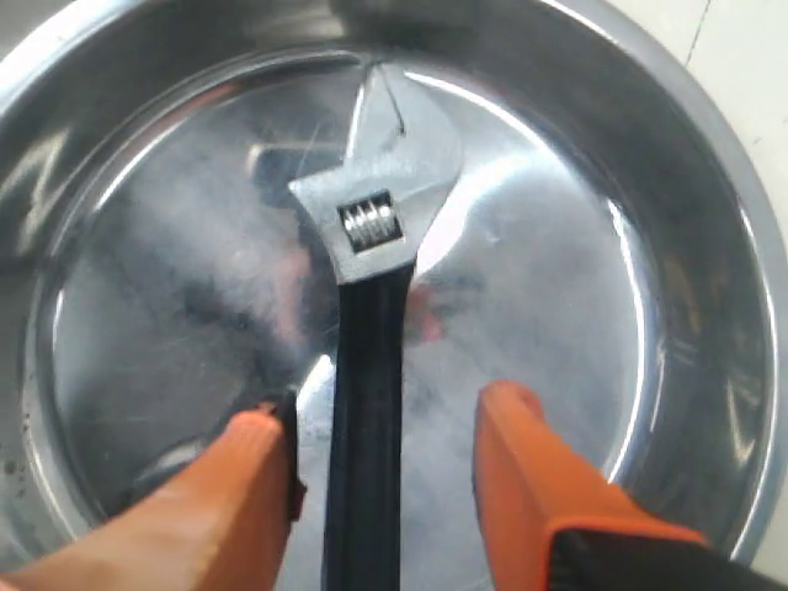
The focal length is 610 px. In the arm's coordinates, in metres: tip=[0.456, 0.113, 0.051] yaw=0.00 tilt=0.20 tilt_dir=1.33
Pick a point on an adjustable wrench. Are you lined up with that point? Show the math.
Adjustable wrench: at (368, 235)
Spot straight below the gripper: (377, 341)
Offset right in the picture ≈ -0.003 m
Offset up in the picture ≈ 0.032 m
Picture right, in the arm's axes = (cos(yaw), sin(yaw)) = (cos(0.00), sin(0.00)) = (1.000, 0.000)
Picture up, in the arm's axes = (-sin(yaw), cos(yaw)) = (0.000, 1.000)
Move = offset right × picture right + offset up × picture up = -0.003 × (1.000, 0.000) + 0.032 × (0.000, 1.000) = (-0.003, 0.032) m
Goal = tip + move = (0.456, 0.113) + (-0.003, 0.032) = (0.453, 0.145) m
Length of the move = √((-0.003)² + 0.032²) = 0.032 m
Lined up (within 0.02 m)? 0.032 ≥ 0.02, so no
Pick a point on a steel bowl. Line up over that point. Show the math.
Steel bowl: at (727, 246)
Spot straight below the gripper: (377, 341)
Offset right in the picture ≈ 0.090 m
Offset up in the picture ≈ 0.033 m
Picture right, in the arm's axes = (cos(yaw), sin(yaw)) = (cos(0.00), sin(0.00)) = (1.000, 0.000)
Picture up, in the arm's axes = (-sin(yaw), cos(yaw)) = (0.000, 1.000)
Move = offset right × picture right + offset up × picture up = 0.090 × (1.000, 0.000) + 0.033 × (0.000, 1.000) = (0.090, 0.033) m
Goal = tip + move = (0.456, 0.113) + (0.090, 0.033) = (0.546, 0.146) m
Length of the move = √(0.090² + 0.033²) = 0.096 m
Lined up to begin with (within 0.02 m)? 0.096 ≥ 0.02, so no
